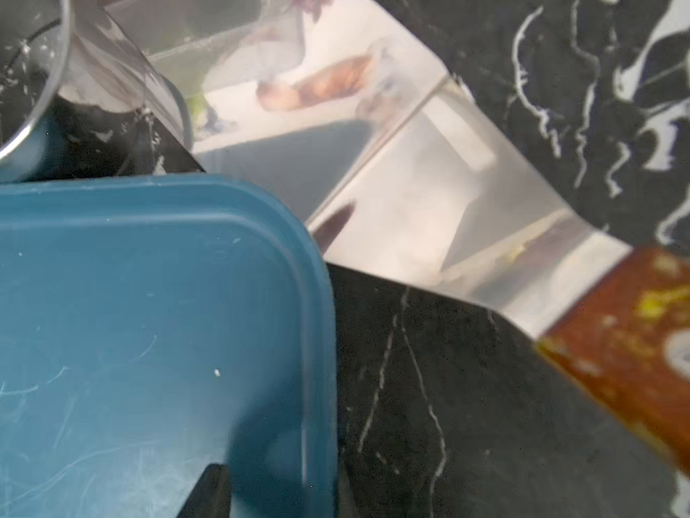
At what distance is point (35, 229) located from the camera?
0.333 ft

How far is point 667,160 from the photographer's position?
0.361ft

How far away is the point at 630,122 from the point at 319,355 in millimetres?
102

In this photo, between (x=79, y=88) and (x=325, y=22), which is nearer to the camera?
(x=79, y=88)

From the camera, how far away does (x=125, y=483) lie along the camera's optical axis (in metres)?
0.09

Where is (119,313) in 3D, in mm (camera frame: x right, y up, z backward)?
(-71, -16, -97)

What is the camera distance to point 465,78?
113mm

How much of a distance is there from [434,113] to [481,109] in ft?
0.04

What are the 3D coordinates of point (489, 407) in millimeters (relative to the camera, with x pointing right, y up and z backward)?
(38, -39, -104)

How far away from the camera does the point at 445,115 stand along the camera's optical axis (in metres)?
0.11

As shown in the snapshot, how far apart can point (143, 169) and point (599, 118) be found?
0.449ft

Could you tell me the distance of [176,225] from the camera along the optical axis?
102mm

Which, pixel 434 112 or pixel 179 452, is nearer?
pixel 179 452

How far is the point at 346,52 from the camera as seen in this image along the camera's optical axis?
114mm

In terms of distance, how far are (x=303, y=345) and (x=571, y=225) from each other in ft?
0.26

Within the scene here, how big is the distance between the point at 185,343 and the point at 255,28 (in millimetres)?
98

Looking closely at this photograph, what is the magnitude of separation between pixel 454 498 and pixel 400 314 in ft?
0.16

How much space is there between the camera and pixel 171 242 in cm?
10.1

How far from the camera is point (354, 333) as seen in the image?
10.6 cm

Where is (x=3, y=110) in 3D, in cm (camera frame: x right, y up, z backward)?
(-13.2, 5.4, -11.6)
